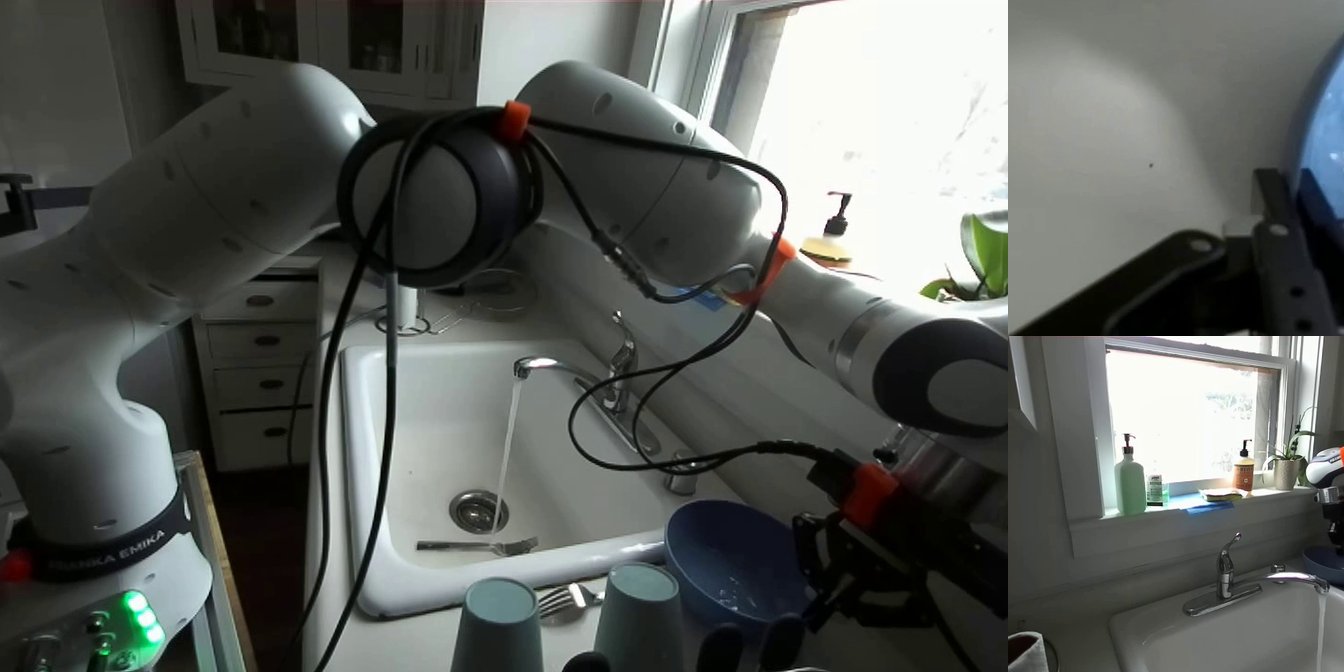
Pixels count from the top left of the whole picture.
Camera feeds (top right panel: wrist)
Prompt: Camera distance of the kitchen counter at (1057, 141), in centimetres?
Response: ~21.2 centimetres

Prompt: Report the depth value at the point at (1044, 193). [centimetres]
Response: ~21.5 centimetres

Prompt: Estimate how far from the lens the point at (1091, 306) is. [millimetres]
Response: ~102 millimetres

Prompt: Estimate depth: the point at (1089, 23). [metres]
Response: ~0.205 metres

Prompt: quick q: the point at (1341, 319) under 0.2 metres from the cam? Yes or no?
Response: yes

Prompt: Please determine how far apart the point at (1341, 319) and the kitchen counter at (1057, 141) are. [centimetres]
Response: ~12.9 centimetres

